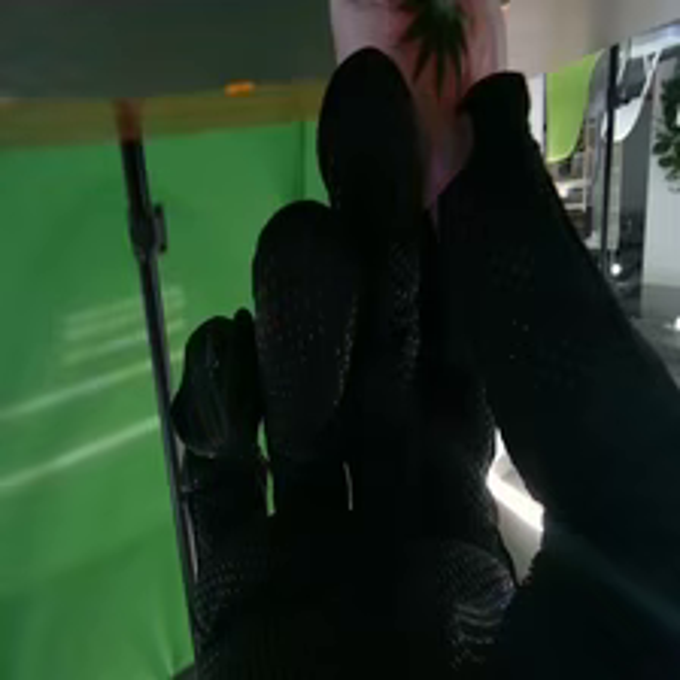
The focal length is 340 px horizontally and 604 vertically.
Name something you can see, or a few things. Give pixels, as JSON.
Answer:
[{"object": "pink flower", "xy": [399, 28]}]

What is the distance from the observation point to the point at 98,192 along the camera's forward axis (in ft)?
3.417

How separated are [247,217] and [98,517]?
751mm

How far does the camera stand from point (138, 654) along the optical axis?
1235 mm

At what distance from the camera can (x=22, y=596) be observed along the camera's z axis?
3.409ft

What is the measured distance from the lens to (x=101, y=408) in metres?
1.101

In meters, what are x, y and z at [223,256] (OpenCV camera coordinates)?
(-0.420, -0.159, 1.197)

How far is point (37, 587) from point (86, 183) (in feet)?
2.359

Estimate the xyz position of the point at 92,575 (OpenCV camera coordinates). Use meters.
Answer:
(-0.836, 0.446, 1.132)

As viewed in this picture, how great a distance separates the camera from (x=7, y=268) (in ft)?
3.163

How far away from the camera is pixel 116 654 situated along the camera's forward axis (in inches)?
46.98

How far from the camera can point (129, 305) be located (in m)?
1.111

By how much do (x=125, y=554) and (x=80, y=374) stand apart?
381 millimetres

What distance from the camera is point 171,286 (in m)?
1.118

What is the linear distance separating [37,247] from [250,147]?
0.645m
